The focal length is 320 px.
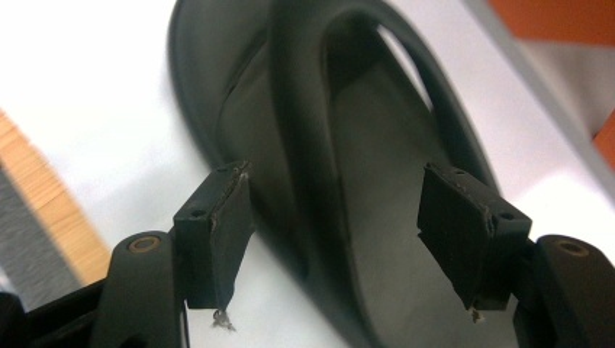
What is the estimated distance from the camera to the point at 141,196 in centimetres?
17.7

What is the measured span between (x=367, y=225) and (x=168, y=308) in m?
0.137

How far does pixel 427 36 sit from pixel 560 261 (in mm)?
159

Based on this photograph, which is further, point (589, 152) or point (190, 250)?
point (589, 152)

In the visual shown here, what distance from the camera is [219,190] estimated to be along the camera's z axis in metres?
0.084

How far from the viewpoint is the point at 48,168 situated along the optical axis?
0.641 feet

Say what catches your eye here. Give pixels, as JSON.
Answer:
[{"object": "strap", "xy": [305, 109]}]

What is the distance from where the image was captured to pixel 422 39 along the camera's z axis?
184 mm

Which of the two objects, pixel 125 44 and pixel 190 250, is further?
pixel 125 44

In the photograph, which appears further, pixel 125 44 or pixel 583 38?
pixel 125 44

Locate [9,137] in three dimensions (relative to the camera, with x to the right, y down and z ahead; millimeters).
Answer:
(-187, -23, 196)

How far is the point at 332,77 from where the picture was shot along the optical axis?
17.9cm

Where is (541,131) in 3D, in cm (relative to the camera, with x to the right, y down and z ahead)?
(13.8, -2.5, 18.4)

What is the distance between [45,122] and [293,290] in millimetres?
171

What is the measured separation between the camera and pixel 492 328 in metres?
0.172

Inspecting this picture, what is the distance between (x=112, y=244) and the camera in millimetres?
176

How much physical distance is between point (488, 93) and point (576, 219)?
0.293 feet

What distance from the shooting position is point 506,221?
7.0 centimetres
